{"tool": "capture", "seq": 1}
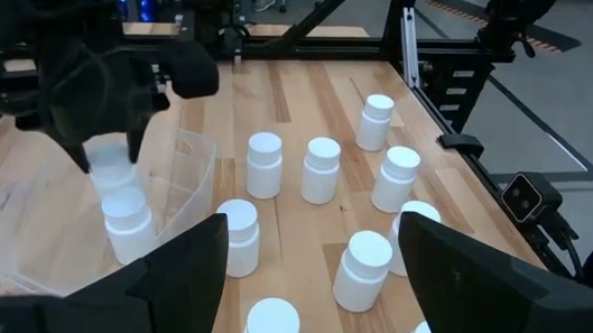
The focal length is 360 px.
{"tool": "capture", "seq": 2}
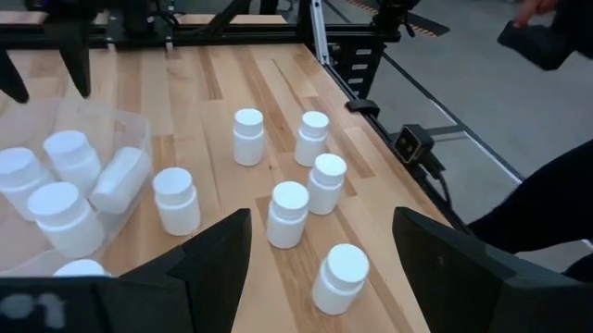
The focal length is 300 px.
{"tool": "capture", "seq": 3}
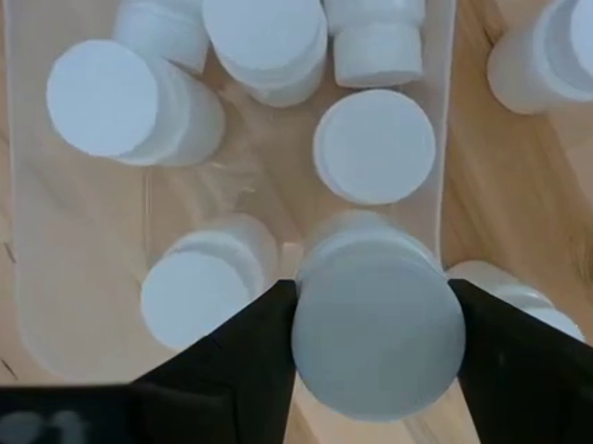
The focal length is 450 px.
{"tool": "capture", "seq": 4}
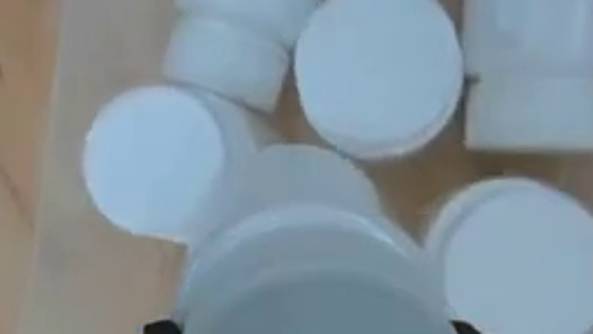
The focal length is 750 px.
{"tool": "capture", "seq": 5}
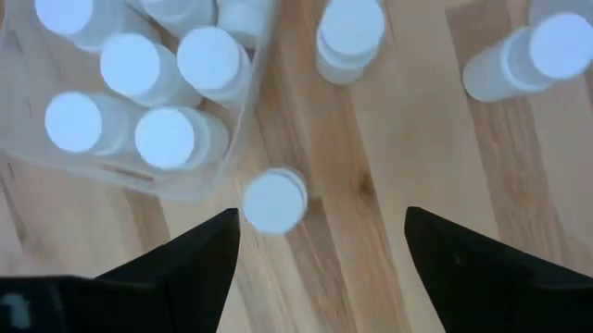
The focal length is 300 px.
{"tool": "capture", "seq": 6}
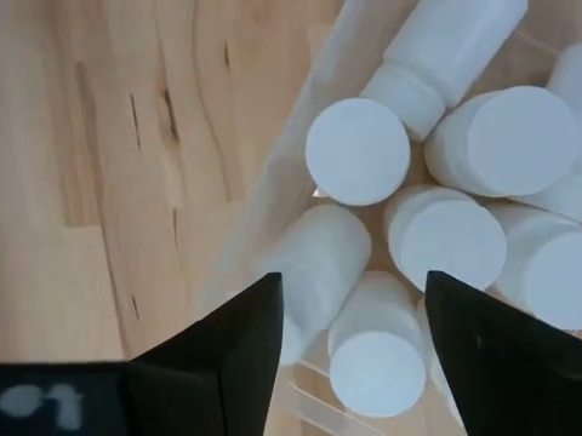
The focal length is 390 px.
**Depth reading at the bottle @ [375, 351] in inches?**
5.6

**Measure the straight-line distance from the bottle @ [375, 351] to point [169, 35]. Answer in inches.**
7.5

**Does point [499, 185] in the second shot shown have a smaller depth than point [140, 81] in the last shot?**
no

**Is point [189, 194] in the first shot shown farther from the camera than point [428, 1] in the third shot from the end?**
yes

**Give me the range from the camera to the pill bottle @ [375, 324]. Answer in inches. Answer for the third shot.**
3.5

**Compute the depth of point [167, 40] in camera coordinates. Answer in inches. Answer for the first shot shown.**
28.3

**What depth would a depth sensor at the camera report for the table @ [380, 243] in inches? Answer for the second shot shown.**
13.8

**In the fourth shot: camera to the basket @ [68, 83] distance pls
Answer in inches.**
10.1

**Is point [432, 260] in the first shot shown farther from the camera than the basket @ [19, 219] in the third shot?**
no

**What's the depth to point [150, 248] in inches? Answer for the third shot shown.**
8.9

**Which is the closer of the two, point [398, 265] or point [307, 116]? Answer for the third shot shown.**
point [398, 265]

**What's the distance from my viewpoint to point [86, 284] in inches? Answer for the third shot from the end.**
10.0

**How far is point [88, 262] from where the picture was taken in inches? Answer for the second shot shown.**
8.7

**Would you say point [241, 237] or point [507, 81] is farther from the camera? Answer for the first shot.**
point [507, 81]

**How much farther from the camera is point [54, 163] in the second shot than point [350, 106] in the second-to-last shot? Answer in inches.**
2.1

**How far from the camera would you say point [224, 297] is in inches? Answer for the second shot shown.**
3.1

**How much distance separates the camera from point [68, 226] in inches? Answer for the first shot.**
14.5

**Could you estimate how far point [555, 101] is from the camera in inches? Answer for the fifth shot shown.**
9.1

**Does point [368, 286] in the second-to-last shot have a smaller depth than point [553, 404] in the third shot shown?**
no

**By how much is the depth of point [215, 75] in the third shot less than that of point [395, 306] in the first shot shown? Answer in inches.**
5.0

